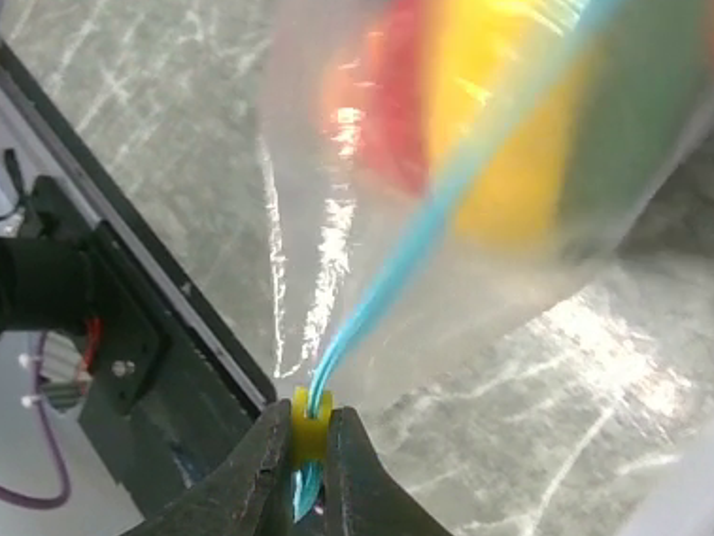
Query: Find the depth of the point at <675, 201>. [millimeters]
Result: 274 mm
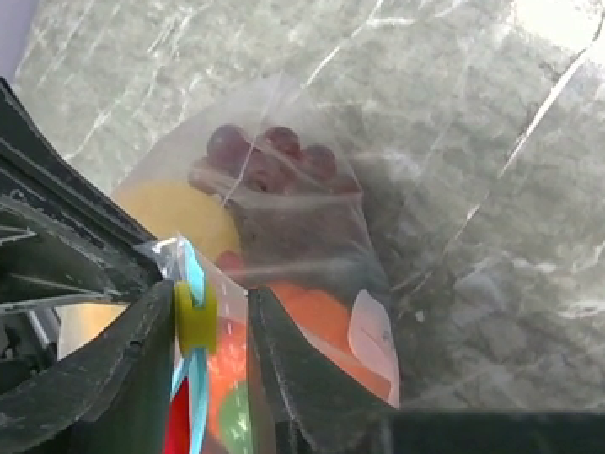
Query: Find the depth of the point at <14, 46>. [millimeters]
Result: 672 mm
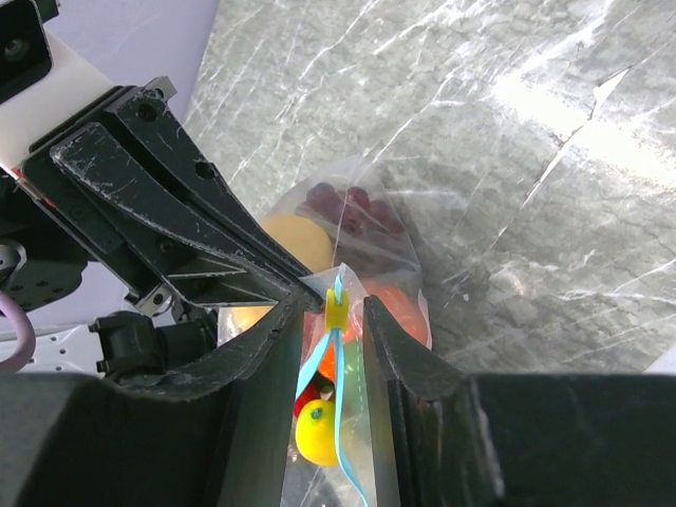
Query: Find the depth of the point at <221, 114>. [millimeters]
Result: 561 mm
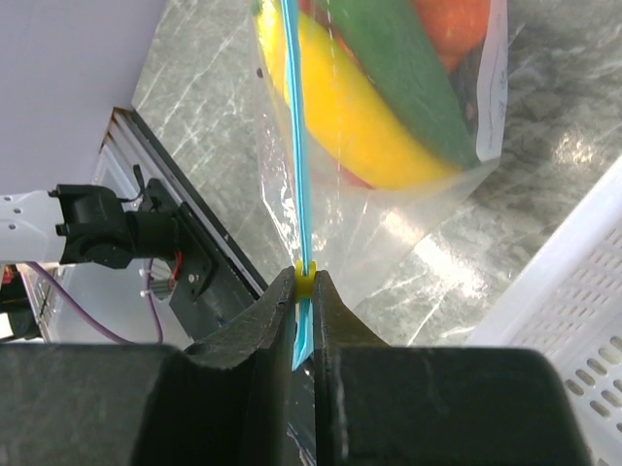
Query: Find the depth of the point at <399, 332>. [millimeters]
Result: 316 mm
